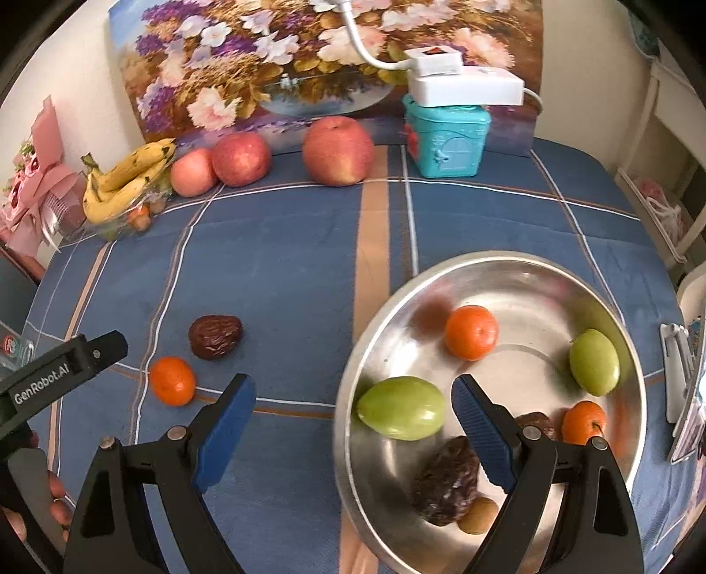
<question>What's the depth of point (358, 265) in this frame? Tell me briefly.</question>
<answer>Roughly 21.0 cm.</answer>
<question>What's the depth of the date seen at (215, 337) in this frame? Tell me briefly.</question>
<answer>Roughly 17.7 cm.</answer>
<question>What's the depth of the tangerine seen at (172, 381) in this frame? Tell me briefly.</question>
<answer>Roughly 15.9 cm.</answer>
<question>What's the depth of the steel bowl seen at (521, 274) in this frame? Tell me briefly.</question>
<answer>Roughly 17.1 cm.</answer>
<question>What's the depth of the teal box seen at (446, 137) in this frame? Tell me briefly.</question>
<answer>Roughly 21.4 cm.</answer>
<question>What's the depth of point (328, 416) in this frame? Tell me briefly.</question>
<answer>Roughly 16.5 cm.</answer>
